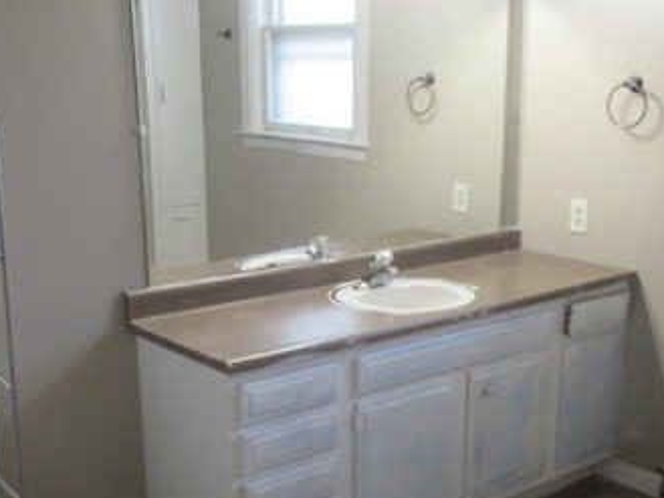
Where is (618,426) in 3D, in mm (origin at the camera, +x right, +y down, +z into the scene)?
(1061, 659, 3460)

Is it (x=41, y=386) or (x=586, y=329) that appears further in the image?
(x=586, y=329)

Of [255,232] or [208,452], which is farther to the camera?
[255,232]

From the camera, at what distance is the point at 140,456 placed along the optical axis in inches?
111

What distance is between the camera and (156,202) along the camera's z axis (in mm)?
2758

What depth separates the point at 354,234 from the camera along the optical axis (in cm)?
329

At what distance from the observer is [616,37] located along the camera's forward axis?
3.26m

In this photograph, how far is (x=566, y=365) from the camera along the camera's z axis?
321 centimetres

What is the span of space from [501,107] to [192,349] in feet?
5.53

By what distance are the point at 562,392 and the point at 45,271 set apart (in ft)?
5.77

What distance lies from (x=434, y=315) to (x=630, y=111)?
3.52ft

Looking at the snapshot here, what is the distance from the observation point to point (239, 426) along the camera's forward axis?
2411 millimetres

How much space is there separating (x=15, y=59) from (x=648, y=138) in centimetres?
203

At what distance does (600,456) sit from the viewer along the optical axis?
3.41m

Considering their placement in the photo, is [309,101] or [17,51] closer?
[17,51]

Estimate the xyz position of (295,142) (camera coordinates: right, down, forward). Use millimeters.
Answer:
(-121, -352, 3152)

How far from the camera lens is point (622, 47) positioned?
10.7 feet

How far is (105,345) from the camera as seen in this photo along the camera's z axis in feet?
8.88

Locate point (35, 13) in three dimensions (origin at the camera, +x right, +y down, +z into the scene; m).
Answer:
(-0.77, -0.61, 2.47)

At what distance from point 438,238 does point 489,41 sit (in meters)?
0.75

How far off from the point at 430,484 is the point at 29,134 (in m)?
1.56
